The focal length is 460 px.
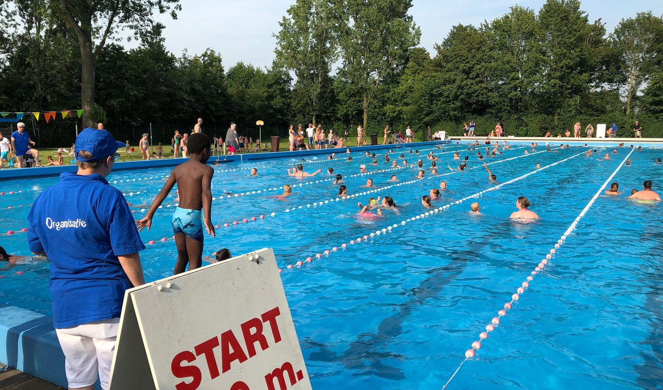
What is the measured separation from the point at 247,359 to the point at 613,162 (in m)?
25.4

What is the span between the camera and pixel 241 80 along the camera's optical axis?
2296 inches

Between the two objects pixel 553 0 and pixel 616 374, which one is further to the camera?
pixel 553 0

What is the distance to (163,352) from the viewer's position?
1900 millimetres

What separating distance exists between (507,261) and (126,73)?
33819 millimetres

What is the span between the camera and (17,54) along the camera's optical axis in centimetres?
3039

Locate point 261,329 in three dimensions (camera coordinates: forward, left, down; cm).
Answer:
(230, 35, 68)

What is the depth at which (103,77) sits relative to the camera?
110 feet

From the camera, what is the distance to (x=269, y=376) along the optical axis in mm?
2256

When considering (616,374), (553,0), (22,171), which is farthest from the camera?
(553,0)

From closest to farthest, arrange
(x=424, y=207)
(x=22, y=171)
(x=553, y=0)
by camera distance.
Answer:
(x=424, y=207)
(x=22, y=171)
(x=553, y=0)

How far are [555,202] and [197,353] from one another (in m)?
12.5

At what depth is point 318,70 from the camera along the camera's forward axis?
4703 cm

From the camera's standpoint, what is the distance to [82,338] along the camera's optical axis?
2.27 m

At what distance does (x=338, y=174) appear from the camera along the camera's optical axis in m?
14.8

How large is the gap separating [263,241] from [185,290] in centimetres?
665

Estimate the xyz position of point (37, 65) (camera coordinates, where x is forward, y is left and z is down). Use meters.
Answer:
(30.67, 19.80, -8.71)

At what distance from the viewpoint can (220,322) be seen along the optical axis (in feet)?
7.00

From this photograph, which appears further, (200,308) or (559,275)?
(559,275)

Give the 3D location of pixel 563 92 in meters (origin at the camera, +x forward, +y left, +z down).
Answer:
(42.25, -21.48, -9.51)

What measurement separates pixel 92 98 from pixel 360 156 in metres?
15.4

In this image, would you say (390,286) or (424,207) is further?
(424,207)

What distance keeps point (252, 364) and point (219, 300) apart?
0.35 m
